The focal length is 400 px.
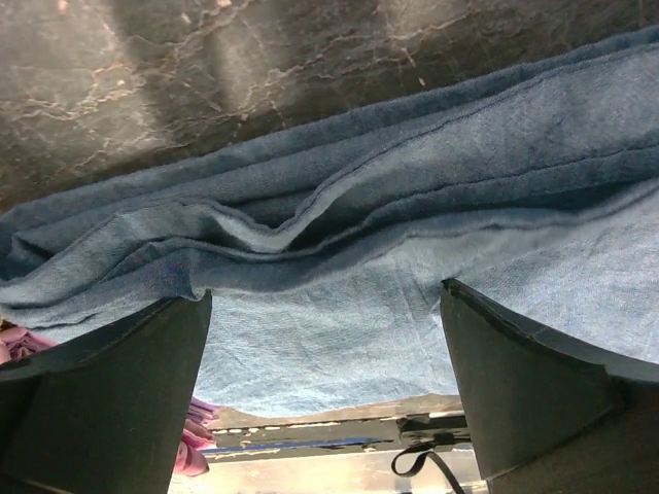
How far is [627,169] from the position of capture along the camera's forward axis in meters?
0.11

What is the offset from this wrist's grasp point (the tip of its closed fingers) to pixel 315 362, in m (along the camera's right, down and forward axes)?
(-0.005, 0.037, 0.039)

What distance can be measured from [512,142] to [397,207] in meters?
0.03

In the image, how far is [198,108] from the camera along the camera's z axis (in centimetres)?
10.4

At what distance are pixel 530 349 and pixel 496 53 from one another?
0.07 meters

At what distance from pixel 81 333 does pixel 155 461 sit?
60 millimetres

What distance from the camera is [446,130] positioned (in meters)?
0.10

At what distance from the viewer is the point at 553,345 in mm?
86

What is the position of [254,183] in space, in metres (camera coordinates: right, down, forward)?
(-0.021, -0.018, 0.112)

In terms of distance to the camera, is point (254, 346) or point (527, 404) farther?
point (254, 346)

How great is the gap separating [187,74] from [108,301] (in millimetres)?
73

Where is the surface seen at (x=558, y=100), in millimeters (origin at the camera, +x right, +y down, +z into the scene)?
(54, -35, 93)

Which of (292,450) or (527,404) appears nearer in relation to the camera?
(527,404)

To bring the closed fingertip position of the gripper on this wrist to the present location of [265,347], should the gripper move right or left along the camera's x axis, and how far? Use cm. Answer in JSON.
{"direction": "left", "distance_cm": 2.6}

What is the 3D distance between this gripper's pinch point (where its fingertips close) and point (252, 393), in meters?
0.09

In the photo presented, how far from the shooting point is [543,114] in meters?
0.10

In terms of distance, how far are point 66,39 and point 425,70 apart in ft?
0.27

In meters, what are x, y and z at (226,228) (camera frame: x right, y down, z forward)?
(-0.029, -0.005, 0.114)

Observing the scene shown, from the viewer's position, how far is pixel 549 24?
3.59 inches

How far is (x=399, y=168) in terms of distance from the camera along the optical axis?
0.11m

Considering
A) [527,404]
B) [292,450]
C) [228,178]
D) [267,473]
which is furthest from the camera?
[267,473]

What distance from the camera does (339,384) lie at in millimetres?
214

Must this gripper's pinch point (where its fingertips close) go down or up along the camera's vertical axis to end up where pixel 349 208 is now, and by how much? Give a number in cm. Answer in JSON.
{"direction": "up", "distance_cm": 2.8}

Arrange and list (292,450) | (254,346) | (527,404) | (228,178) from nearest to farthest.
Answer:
(527,404), (228,178), (254,346), (292,450)

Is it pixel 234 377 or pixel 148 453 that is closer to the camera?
pixel 148 453

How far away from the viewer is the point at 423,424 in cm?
35.1
